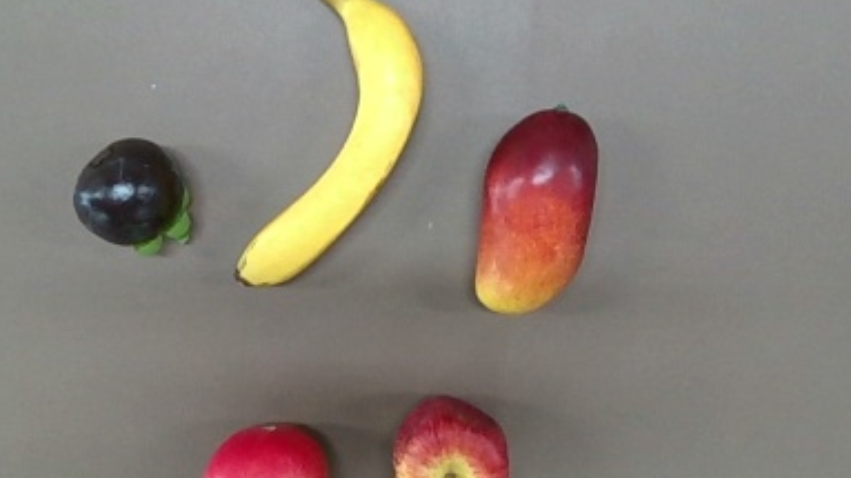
Question: Stitching this image onto the right end of a panorama, would the dark purple fruit at (x=129, y=198) sit nearer the stitch line than the far edge?
A: no
B: yes
Answer: B

Question: Zoomed in at the bottom of this image and scrolling up, which of the apple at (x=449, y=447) or the banana comes into view first?
A: the banana
B: the apple
Answer: B

Question: Which way would a fan aimed from the banana at the dark purple fruit at (x=129, y=198) push the air, right or left as seen by the camera?
A: left
B: right
Answer: A

